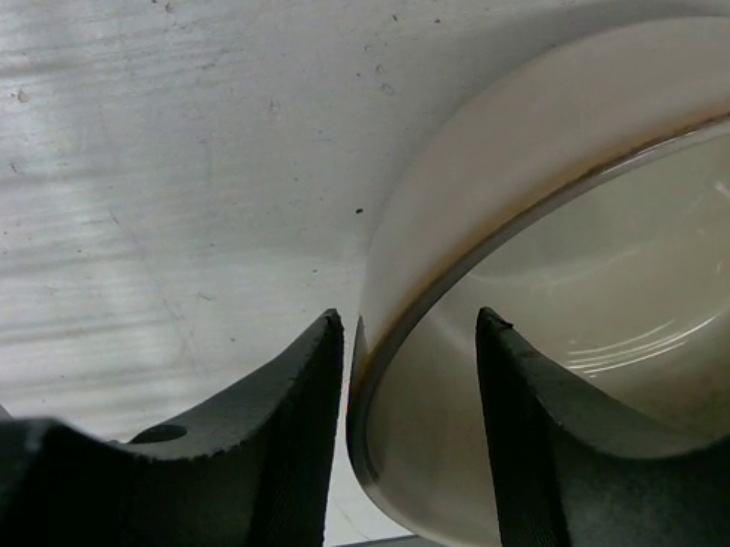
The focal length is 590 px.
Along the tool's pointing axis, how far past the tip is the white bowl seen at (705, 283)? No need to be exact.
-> 2 centimeters.
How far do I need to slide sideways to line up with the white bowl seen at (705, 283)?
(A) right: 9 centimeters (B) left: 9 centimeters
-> A
